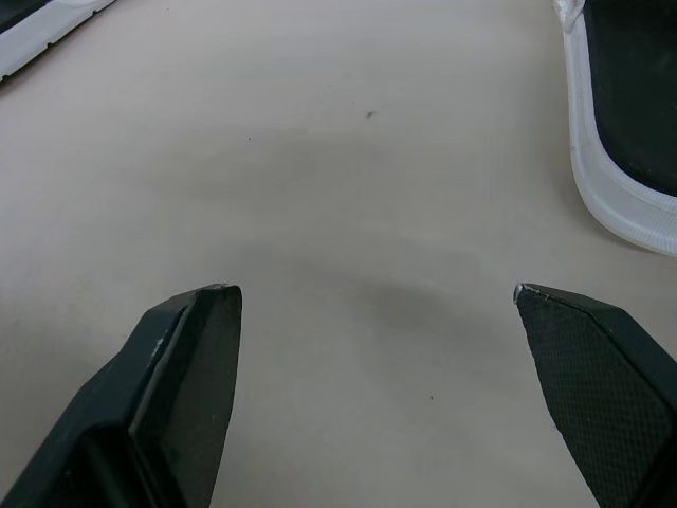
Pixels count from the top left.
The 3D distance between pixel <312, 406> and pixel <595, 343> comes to 8 centimetres.
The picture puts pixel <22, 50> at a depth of 30 centimetres.
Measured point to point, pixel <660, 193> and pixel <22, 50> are 40 centimetres apart.
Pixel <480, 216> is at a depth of 15 centimetres.
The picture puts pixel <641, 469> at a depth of 6 centimetres.
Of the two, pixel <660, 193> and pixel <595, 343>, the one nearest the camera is pixel <595, 343>.
